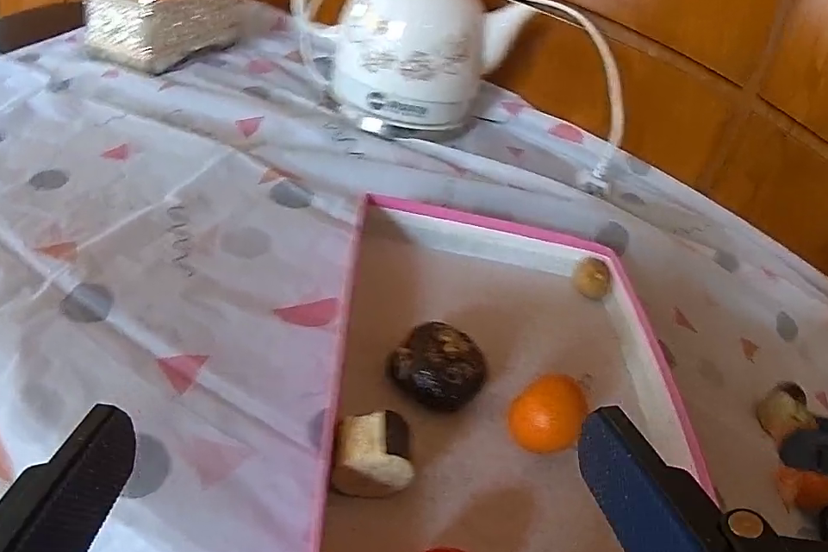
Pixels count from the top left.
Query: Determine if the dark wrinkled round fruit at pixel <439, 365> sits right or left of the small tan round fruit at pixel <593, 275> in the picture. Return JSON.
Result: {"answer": "left"}
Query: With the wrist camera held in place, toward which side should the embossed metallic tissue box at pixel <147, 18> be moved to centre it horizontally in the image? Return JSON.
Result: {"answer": "right"}
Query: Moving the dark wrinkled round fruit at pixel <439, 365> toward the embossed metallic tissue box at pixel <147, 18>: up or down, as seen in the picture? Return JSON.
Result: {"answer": "up"}
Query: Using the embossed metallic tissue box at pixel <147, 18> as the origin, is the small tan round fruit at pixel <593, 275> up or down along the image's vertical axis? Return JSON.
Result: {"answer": "down"}
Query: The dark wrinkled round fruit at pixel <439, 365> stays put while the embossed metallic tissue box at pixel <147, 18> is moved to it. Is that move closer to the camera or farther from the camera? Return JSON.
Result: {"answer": "closer"}
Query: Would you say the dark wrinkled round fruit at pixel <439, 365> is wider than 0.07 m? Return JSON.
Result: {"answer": false}
